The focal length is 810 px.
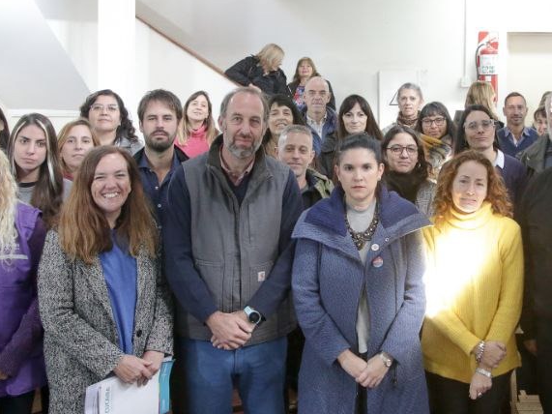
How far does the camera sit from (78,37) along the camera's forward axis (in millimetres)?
8440

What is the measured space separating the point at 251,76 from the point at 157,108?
10.8 feet

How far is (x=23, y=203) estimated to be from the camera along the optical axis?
314 cm

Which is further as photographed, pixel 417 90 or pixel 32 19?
pixel 32 19

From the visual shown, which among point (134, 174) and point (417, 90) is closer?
point (134, 174)

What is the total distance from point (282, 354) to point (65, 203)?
974 millimetres

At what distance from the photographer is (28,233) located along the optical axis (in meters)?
3.03

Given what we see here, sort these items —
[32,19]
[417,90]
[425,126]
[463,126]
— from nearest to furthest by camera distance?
[463,126], [425,126], [417,90], [32,19]

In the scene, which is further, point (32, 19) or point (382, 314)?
point (32, 19)

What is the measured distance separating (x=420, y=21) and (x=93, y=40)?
12.8ft

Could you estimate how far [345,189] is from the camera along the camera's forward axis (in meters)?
2.90

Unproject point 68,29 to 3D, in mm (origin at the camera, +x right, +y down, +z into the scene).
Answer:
(-2029, -1751, 8314)

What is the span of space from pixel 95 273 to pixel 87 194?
27 cm

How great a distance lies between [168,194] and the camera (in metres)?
3.06

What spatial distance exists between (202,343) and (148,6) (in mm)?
7444

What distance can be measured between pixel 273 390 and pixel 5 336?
97cm

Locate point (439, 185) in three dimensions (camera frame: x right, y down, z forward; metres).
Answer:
(0.62, -0.08, 3.05)

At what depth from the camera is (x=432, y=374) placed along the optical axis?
305cm

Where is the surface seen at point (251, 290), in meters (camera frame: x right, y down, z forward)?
(-0.08, 0.31, 3.00)

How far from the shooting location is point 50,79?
8.56m

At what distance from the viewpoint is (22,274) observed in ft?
9.76

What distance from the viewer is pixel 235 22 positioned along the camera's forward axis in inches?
390

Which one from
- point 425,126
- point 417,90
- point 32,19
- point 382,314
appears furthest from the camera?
point 32,19
